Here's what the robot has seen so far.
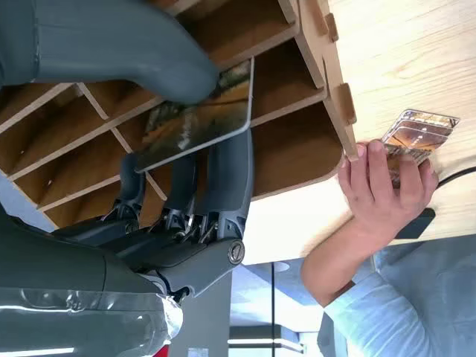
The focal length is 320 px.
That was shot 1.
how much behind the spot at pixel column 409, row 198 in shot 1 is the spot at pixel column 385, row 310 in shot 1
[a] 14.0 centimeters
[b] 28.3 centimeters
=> [a] 14.0 centimeters
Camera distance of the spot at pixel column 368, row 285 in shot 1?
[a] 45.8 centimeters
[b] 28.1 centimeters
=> [a] 45.8 centimeters
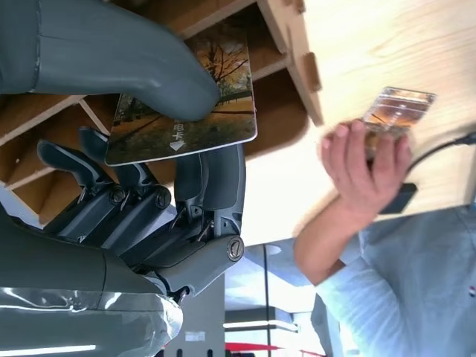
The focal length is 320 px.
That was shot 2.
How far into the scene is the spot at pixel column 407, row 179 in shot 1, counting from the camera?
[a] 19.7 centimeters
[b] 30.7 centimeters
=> [b] 30.7 centimeters
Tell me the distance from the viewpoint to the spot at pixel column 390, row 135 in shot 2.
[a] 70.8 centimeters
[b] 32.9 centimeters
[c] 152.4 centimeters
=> [b] 32.9 centimeters
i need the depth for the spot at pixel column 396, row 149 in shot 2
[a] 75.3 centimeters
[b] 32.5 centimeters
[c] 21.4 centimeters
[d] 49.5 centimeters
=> [b] 32.5 centimeters
